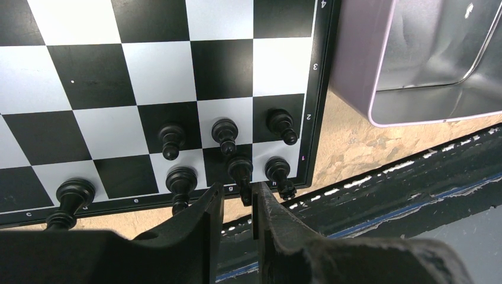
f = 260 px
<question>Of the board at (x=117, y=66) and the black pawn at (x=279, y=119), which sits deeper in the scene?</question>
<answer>black pawn</answer>
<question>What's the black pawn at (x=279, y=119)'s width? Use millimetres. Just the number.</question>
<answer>14</answer>
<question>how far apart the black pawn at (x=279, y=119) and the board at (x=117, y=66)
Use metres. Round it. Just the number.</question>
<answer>0.09</answer>
